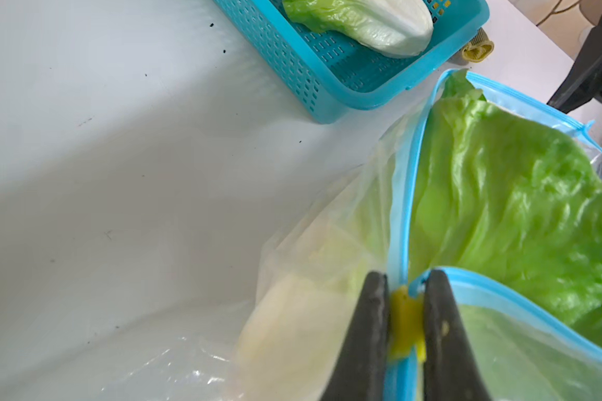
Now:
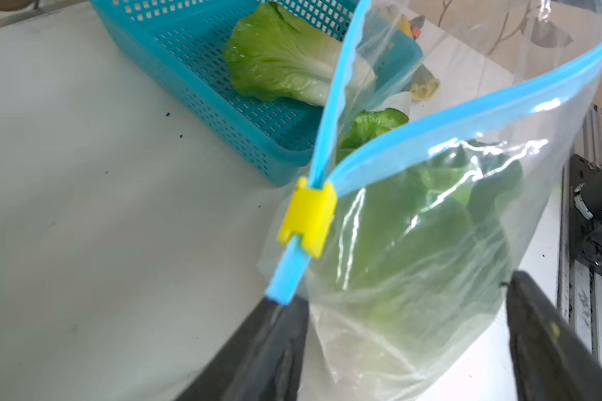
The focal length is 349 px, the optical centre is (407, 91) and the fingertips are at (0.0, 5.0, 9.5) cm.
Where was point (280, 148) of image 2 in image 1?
[337, 85]
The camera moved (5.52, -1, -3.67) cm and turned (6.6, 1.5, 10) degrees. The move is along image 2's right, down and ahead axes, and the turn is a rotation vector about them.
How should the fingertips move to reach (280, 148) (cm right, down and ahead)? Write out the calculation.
Match in image 1: (337, 85)
Lens distortion: small
Without the rotation = (337, 85) rotated by (-6.6, -1.5, -10) degrees = (331, 138)
Shift in x = 331 − 280 = 51 px
Pixels from centre = 331 − 407 = -76 px
Depth = (focal length × move right − pixels from centre × move ahead) / shift = (349 × 5.52 − (-76) × (-3.67)) / 51 = (1926.48 − 278.92) / 51 = 1647.56 / 51 = 32.3 cm
Right of the camera ≈ -11.7 cm
Down from the camera ≈ 5.0 cm
Offset = (right, down, depth) − fingertips = (-11.7, 5.0, 32.3) − (0.0, 5.0, 9.5) = (-11.7, 0.0, 22.8) cm
Between the fingers? no
